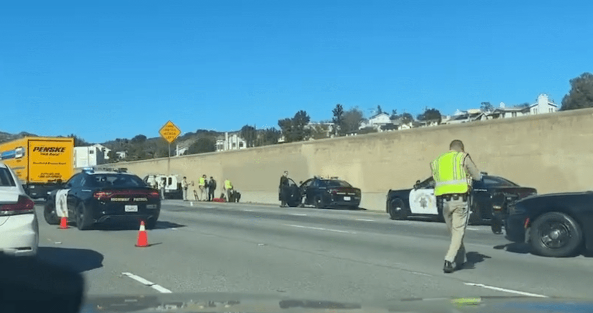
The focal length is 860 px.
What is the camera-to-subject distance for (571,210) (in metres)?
14.2

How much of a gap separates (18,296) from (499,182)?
2265 centimetres

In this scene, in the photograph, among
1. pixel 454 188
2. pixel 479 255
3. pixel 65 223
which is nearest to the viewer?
pixel 454 188

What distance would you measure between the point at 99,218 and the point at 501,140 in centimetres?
1801

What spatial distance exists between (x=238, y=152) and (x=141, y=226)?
128ft

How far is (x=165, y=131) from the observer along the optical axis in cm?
4880

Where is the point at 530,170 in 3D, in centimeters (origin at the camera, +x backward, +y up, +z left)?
(-3164, -49, -834)

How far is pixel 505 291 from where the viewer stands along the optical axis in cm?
1057

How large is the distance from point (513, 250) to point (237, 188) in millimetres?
40413

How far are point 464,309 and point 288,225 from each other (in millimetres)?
19384

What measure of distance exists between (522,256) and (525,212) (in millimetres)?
768

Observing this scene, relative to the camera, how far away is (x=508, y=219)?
1493cm

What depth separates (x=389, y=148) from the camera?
40.2 metres

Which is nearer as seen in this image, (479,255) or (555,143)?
(479,255)

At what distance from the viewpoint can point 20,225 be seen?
10.9 m

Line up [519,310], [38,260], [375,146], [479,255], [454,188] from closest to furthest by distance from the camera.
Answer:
[38,260]
[519,310]
[454,188]
[479,255]
[375,146]

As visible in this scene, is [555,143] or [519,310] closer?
[519,310]

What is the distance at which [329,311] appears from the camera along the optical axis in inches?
153

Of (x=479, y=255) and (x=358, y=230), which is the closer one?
(x=479, y=255)

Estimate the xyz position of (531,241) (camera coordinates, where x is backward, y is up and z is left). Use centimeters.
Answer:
(-1456, -139, -384)

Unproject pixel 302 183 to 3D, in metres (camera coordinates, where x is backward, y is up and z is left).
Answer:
(-40.86, -1.28, -0.26)

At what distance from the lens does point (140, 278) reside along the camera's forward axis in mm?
11666

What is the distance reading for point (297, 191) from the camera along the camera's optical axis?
40.5 metres
